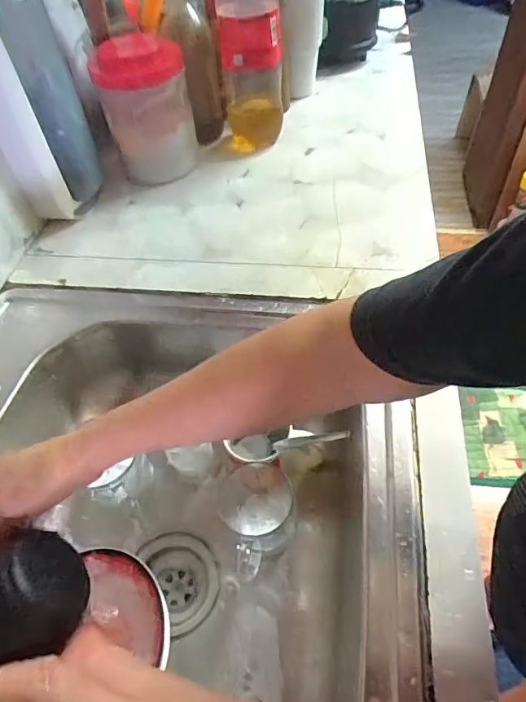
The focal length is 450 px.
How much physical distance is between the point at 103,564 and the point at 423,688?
31.7 centimetres

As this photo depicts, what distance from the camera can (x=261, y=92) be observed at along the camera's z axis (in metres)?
0.802

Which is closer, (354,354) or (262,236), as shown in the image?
(354,354)

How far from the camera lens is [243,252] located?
652mm

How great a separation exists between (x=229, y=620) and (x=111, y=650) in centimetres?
20.5

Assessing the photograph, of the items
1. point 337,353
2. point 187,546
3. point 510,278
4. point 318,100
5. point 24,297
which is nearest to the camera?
point 510,278

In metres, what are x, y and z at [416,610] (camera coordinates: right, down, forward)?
(0.122, 0.207, 0.362)

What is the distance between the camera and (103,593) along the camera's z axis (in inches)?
17.83

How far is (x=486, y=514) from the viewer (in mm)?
1147

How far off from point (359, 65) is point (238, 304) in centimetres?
76.7

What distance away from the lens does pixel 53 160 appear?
25.88 inches

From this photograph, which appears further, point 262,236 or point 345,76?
point 345,76

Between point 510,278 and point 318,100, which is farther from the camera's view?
point 318,100

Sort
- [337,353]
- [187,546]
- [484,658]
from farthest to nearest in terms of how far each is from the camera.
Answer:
[187,546], [484,658], [337,353]

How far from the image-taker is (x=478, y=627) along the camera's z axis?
0.355m

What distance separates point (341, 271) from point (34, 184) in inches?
18.47

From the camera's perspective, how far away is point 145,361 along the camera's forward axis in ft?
1.973

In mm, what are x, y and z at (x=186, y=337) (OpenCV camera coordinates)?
(-99, -17, 590)

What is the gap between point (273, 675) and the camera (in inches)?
18.07

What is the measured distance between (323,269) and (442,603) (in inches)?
15.49

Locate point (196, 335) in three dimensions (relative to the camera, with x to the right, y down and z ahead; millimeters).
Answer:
(-86, -21, 587)

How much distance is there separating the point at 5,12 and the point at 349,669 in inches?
31.64

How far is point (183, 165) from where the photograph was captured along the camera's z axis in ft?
2.651
